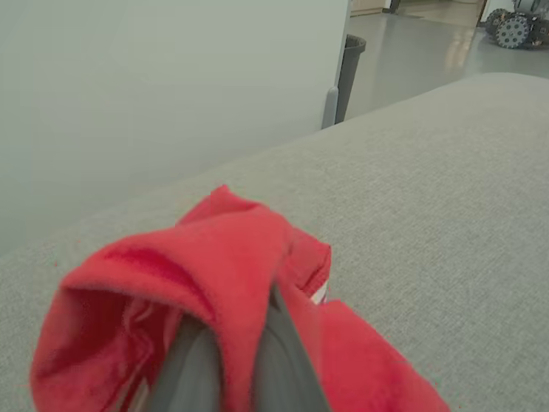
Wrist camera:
Guess how far the surface at (437,18) is from the lens. In centimeters, please. 373.0
Guess how far the surface at (207,150) is from the lens. In centimeters, please. 83.3
Guess how far the surface at (514,169) is from the lens. In centimeters, please. 41.5
Guess how far the surface at (11,26) is from the lens. In centimeters, please. 46.3
